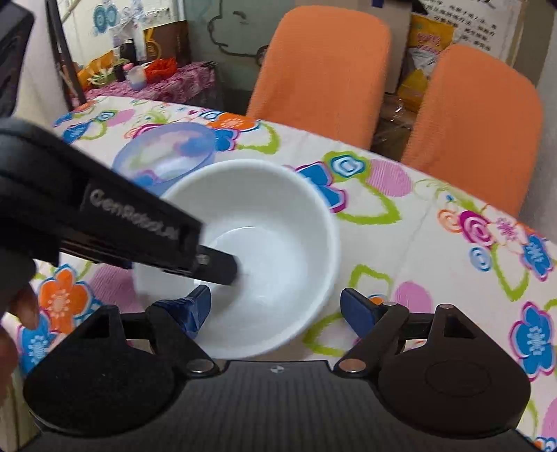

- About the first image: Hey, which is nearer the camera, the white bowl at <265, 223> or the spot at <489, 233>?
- The white bowl at <265, 223>
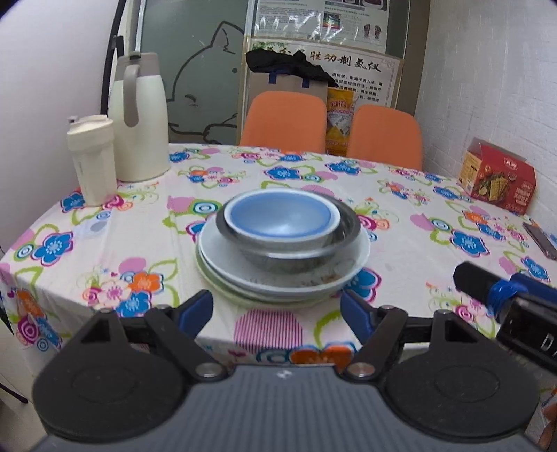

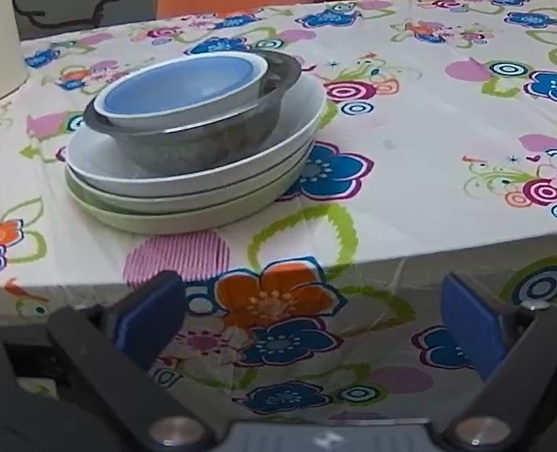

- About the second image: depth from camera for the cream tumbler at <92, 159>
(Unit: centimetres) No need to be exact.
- 31 cm
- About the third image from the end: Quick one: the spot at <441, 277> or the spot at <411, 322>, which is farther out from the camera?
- The spot at <441, 277>
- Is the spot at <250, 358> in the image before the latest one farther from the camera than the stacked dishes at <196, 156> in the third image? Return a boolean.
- False
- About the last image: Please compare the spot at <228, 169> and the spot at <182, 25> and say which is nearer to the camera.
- The spot at <228, 169>
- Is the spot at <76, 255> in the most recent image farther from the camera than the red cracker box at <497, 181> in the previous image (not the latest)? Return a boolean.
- False
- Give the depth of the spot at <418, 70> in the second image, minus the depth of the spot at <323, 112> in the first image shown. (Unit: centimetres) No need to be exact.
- 57 cm
